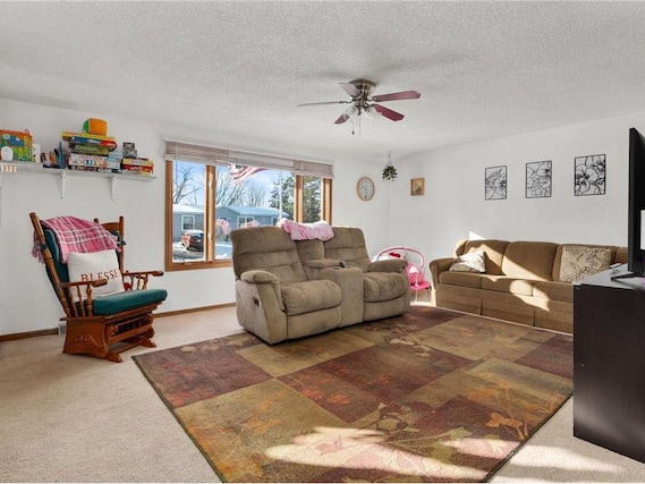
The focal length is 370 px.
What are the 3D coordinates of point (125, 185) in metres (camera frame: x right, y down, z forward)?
(-2.20, -0.63, 4.19)

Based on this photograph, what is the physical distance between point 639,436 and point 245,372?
225cm

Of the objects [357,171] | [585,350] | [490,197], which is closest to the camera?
[585,350]

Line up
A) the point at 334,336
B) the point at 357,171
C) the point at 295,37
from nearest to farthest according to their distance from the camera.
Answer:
the point at 295,37 → the point at 334,336 → the point at 357,171

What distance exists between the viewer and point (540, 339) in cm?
346

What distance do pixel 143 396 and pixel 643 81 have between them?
4444 millimetres

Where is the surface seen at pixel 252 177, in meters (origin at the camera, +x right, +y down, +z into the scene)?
(-0.98, -0.90, 5.24)

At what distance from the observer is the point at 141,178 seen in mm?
4106

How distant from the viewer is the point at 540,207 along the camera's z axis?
186 inches

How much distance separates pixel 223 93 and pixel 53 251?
1957 millimetres

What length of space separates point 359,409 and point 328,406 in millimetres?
187

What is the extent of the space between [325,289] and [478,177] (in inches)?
125

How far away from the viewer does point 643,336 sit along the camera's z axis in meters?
1.68

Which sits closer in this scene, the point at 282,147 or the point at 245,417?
the point at 245,417

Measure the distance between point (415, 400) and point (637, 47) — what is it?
2731 mm

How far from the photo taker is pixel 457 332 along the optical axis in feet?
12.0

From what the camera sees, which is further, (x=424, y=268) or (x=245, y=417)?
(x=424, y=268)

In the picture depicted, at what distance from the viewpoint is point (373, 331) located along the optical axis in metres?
3.69

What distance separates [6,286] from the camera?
141 inches

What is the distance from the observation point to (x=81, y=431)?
195 centimetres

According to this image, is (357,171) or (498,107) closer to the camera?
(498,107)

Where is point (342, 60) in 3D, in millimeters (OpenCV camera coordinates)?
(150, -1322, 2719)

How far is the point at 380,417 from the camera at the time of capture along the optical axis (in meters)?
2.06
